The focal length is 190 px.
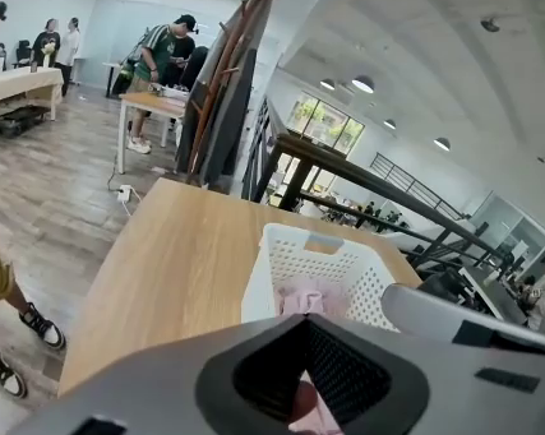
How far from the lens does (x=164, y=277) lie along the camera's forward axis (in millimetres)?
385

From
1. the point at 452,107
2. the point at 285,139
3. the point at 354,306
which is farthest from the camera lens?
the point at 452,107

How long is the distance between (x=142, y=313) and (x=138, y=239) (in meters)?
0.193

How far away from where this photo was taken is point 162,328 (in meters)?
0.302

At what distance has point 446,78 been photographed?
2741 millimetres

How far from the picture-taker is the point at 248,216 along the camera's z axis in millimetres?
682

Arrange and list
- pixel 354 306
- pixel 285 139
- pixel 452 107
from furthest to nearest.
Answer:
pixel 452 107 → pixel 285 139 → pixel 354 306

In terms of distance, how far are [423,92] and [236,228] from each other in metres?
6.588

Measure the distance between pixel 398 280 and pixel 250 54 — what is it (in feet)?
4.152

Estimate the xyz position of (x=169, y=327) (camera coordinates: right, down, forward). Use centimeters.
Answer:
(-19.4, 19.6, 30.9)

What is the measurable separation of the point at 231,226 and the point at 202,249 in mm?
138

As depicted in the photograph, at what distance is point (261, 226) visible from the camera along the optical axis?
66.5 centimetres

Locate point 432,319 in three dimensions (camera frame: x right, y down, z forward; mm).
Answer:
(80, 54, 71)

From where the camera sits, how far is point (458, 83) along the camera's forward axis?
256.3cm

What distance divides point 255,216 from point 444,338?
659mm

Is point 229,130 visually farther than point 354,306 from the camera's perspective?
Yes

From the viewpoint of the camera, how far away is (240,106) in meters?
0.919

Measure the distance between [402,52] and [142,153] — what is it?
5460 mm

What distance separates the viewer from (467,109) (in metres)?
3.068

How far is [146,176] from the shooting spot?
1818 millimetres

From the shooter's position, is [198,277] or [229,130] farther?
[229,130]

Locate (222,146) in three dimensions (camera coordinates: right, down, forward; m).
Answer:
(-0.277, -0.388, 1.018)

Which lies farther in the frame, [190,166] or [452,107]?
[452,107]
